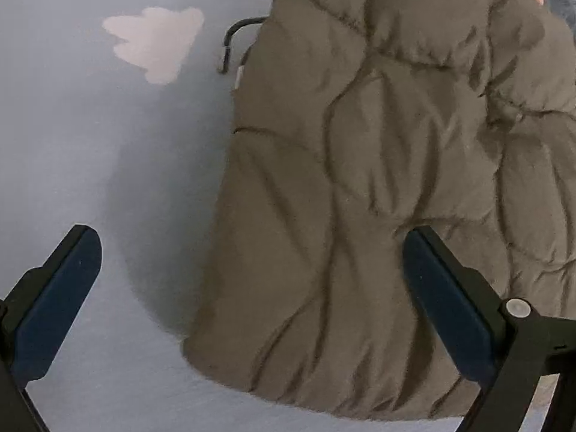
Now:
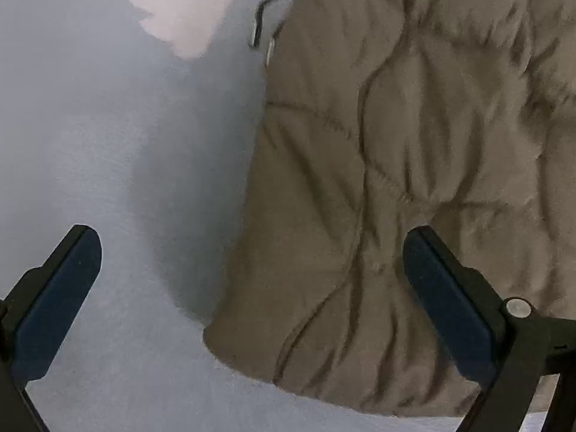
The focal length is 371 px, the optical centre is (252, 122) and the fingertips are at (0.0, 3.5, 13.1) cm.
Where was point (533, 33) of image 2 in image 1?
[491, 55]
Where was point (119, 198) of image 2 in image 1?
[94, 218]
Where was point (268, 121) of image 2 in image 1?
[237, 145]
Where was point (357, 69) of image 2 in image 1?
[321, 94]
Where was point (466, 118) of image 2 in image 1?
[424, 138]
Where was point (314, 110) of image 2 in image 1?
[280, 134]
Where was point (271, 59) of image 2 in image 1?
[239, 85]
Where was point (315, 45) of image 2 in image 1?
[280, 72]
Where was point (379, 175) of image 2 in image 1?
[345, 194]
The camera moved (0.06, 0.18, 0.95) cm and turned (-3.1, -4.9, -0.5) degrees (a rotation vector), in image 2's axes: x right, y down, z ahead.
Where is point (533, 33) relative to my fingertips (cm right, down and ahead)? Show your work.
Match in image 1: (491, 55)
Lens distortion: too large to triangulate
Estimated depth ~ 15.9 cm
Right of the camera ~ 15.7 cm
Down from the camera ~ -5.0 cm
Offset = (right, down, depth) - fingertips = (15.7, -5.0, 15.9) - (0.0, 3.5, 13.1) = (15.7, -8.5, 2.8) cm
Would the fingertips close on that exact spot? no
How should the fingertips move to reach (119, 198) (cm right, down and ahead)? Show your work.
Match in image 1: (94, 218)
Lens distortion: too large to triangulate
Estimated depth ~ 18.6 cm
Right of the camera ~ -7.1 cm
Down from the camera ~ 4.0 cm
Offset = (right, down, depth) - fingertips = (-7.1, 4.0, 18.6) - (0.0, 3.5, 13.1) = (-7.1, 0.5, 5.5) cm
Would the fingertips close on that exact spot? no
